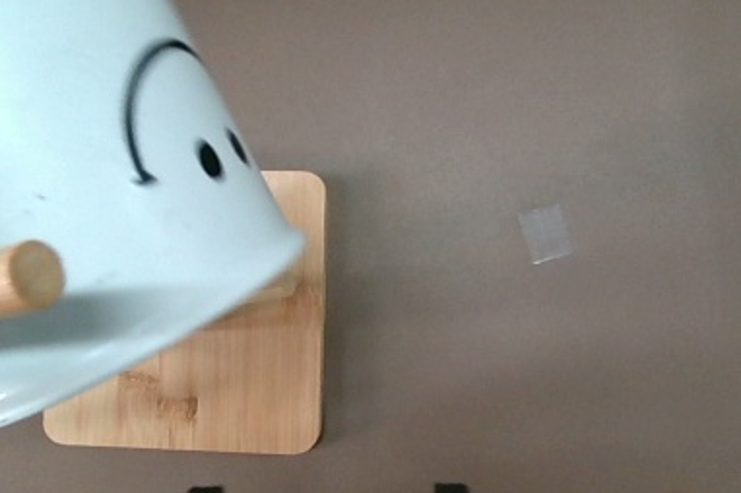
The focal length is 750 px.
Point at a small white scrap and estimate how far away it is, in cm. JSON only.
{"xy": [546, 228], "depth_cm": 42.6}
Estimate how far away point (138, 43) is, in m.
0.15
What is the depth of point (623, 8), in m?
0.43
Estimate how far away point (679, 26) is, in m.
0.43
